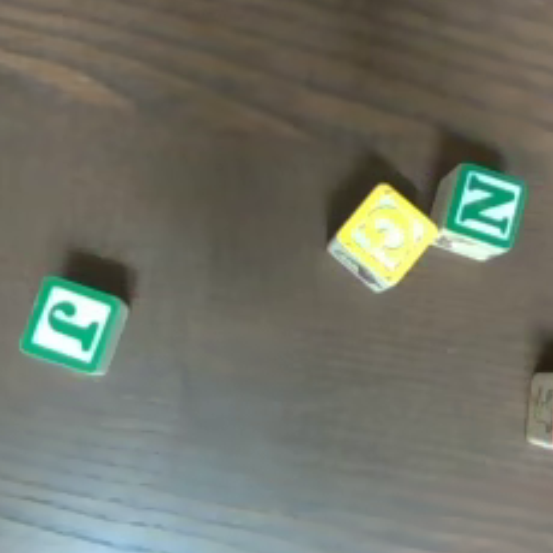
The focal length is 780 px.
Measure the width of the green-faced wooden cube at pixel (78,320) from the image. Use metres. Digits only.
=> 0.03
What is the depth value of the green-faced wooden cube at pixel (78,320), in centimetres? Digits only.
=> 29
